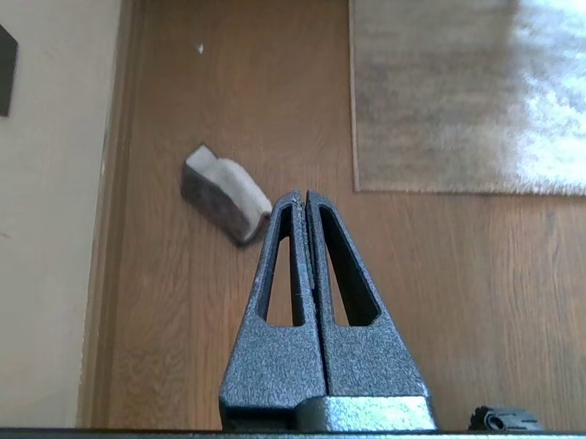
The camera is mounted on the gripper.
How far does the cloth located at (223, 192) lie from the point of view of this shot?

About 65.4 cm.

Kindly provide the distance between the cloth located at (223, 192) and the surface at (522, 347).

55.1 cm

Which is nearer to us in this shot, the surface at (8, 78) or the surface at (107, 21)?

I'd say the surface at (8, 78).

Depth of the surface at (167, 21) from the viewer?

Its depth is about 74.7 cm.

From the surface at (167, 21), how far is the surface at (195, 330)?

They're about 57.6 cm apart.

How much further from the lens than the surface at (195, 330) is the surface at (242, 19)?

Something like 12.3 cm.

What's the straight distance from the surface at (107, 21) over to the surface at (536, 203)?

Looks like 77.9 cm.

